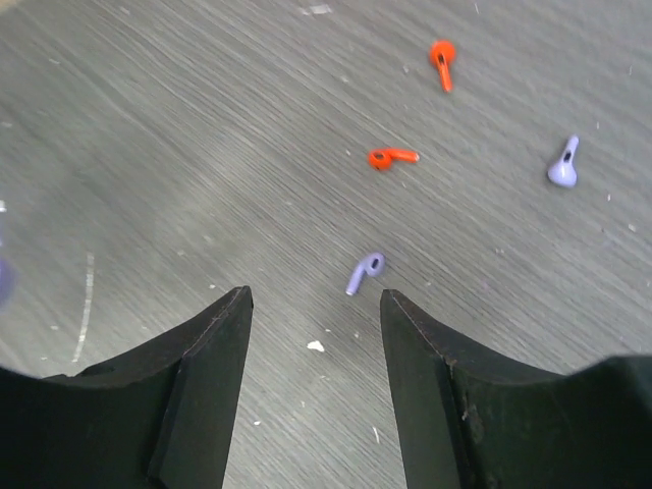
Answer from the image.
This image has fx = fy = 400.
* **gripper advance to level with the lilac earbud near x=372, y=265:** 72 millimetres
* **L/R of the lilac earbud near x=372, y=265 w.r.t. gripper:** right
